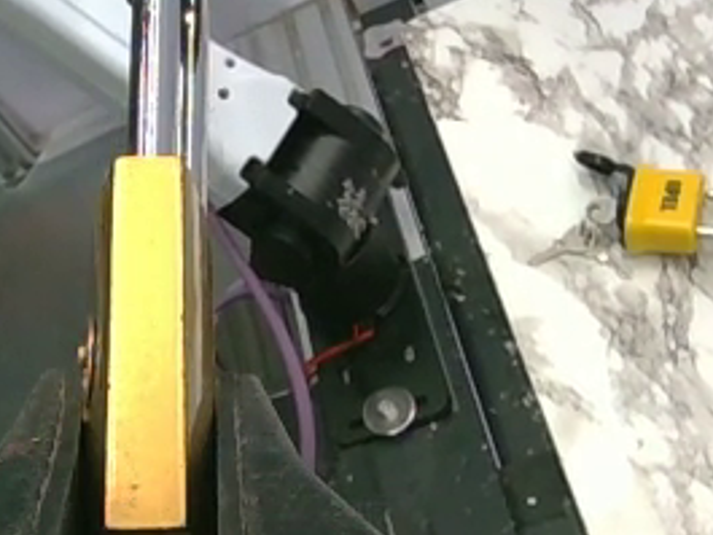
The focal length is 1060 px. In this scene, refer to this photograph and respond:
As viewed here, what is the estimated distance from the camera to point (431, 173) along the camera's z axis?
2.317ft

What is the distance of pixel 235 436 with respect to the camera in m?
0.112

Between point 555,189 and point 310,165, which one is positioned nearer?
point 310,165

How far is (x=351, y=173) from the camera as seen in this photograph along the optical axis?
54.6 cm

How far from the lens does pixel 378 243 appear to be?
23.88 inches

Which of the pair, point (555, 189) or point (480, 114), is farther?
point (480, 114)

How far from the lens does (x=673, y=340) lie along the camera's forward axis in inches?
22.35

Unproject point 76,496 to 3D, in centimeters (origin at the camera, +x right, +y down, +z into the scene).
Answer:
(-2.7, 2.2, 10.0)

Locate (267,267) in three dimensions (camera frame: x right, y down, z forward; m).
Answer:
(-0.049, 0.000, 0.573)

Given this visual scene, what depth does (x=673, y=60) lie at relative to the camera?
0.672 m

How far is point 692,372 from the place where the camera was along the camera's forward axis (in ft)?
1.817

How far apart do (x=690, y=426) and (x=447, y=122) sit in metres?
0.263

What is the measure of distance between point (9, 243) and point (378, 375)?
35.1 centimetres

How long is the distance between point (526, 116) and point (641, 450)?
0.784ft

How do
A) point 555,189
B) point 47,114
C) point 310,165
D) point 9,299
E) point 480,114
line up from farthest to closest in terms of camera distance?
point 47,114 → point 9,299 → point 480,114 → point 555,189 → point 310,165

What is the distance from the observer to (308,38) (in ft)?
2.665

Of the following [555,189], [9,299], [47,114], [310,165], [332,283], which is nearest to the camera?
[310,165]

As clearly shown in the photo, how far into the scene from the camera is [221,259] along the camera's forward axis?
2.289ft

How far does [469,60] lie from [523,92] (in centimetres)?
5.4

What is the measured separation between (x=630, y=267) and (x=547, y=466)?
123mm

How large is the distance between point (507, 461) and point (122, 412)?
0.475 m

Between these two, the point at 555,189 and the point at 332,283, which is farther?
the point at 555,189

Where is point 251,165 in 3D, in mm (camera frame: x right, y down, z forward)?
(-53, -51, 525)
